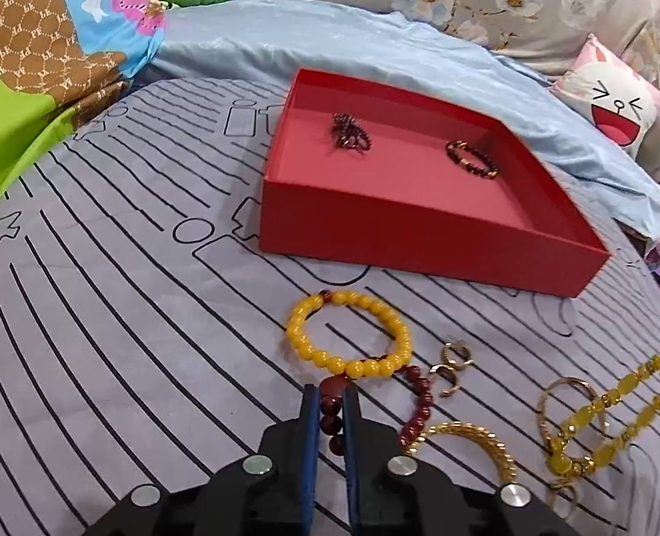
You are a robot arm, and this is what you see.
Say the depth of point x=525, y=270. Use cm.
21.9 cm

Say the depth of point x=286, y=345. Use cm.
17.1 cm

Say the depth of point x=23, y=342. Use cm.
13.4 cm

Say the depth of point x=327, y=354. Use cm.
16.4 cm

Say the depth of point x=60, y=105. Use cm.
28.6 cm

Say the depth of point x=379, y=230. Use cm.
19.7 cm

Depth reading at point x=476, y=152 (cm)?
38.7 cm

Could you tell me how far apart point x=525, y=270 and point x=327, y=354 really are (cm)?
14.8 cm

